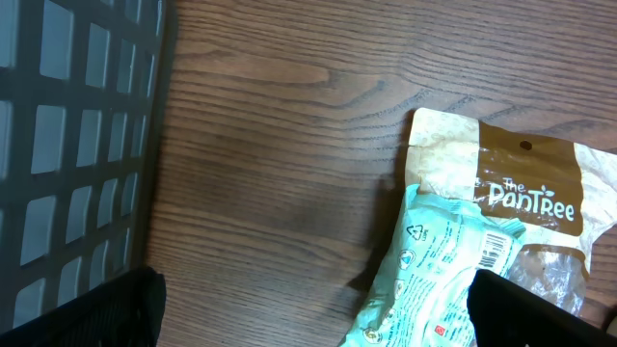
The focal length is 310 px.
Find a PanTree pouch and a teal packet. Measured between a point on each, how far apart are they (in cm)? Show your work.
PanTree pouch: pixel (536, 178), depth ≈ 19.5 cm
Teal packet: pixel (450, 244), depth ≈ 18.0 cm
Gap in the image plane ≈ 7.2 cm
Depth gap = 19.5 − 18.0 = 1.5 cm
Total distance = √(gap in the image plane² + depth gap²) = √(7.2² + 1.5²) = 7.4 cm
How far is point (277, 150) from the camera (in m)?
0.234
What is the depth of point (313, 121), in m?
0.230
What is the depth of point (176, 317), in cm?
25.5
